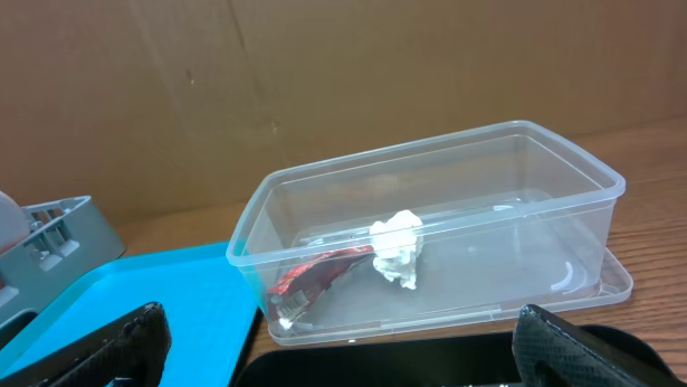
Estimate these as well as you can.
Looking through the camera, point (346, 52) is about 21 inches away.
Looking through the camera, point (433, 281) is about 12 inches away.
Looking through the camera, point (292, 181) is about 18 inches away.
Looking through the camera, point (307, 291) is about 12 inches away.
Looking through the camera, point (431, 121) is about 23 inches away.
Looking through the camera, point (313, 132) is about 24 inches away.
